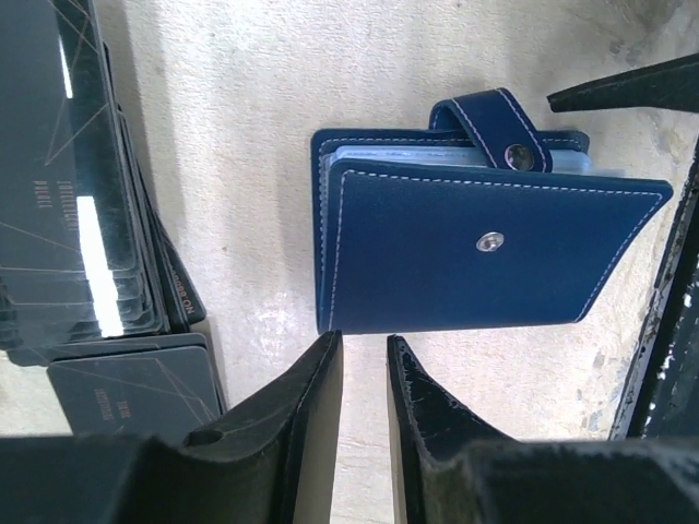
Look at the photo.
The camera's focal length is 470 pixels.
measured depth of the point at 334,219: 13.5 cm.
more distant: the point at 383,472 or the point at 363,194: The point at 383,472.
the point at 137,49-to-point at 685,306 depth gap: 5.4 cm.
